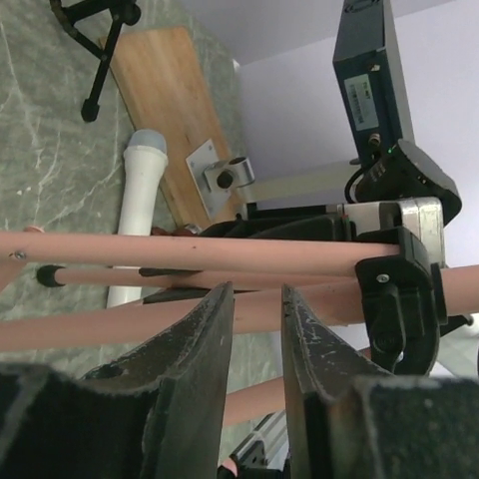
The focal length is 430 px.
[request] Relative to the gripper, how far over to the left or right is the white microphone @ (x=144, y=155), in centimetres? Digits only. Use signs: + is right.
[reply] -14.3
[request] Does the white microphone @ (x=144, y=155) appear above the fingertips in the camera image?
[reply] yes
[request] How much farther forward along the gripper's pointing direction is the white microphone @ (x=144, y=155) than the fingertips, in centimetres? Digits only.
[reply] 29.9
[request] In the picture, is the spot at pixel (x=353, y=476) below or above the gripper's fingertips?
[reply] below
